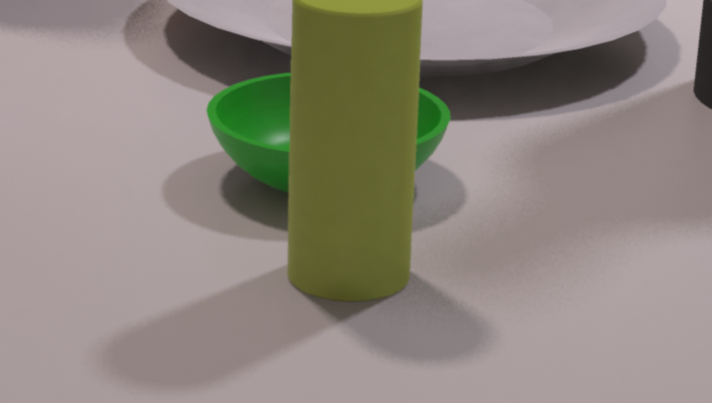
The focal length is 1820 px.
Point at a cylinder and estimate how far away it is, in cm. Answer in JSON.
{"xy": [353, 146], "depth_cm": 50.6}
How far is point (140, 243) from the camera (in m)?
0.559
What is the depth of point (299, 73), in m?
0.507
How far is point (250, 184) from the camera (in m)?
0.606
